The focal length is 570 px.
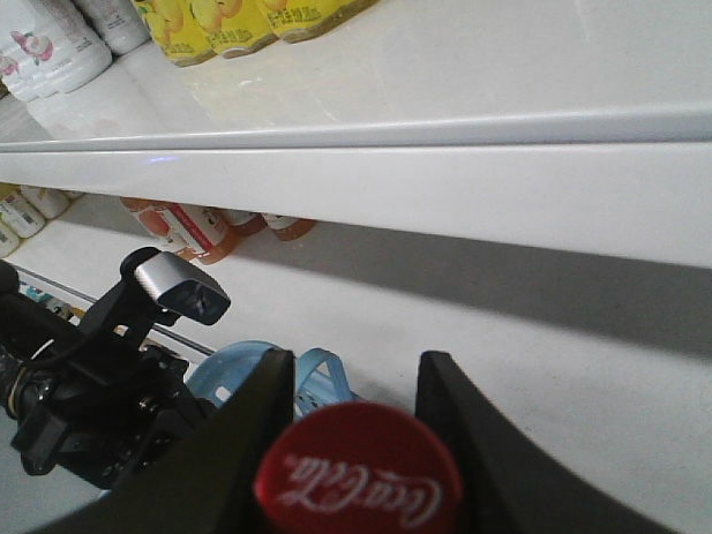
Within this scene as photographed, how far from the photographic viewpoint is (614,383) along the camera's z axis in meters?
0.41

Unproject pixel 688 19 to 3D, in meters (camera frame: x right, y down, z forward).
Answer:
(0.083, -0.062, 0.141)

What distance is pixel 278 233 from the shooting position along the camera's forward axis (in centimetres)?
75.1

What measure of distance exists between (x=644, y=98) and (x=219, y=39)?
26.8 centimetres

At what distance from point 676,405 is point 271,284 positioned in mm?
452

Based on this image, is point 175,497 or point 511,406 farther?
point 511,406

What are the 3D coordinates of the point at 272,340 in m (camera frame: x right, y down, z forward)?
(-0.090, 0.080, 0.623)

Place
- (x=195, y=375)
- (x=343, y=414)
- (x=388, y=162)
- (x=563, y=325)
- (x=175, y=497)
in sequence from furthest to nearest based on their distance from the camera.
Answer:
(x=563, y=325) → (x=195, y=375) → (x=388, y=162) → (x=343, y=414) → (x=175, y=497)

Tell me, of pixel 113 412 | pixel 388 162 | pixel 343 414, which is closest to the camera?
pixel 343 414

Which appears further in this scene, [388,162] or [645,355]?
[645,355]

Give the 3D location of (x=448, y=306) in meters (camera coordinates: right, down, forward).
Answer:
(0.088, 0.037, 0.541)

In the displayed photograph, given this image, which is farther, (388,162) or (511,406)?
(511,406)

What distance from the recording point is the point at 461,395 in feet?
0.32

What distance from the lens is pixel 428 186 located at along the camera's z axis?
6.84 inches

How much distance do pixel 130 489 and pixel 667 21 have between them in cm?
15.8

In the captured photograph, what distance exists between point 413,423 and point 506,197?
8.8cm

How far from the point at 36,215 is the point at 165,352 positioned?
33.90 inches

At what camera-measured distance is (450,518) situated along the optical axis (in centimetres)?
7.5

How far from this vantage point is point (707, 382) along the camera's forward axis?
381mm

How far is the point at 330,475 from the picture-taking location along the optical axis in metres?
0.08

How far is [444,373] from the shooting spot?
0.10 meters

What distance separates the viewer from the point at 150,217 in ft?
2.24

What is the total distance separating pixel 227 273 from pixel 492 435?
2.276ft
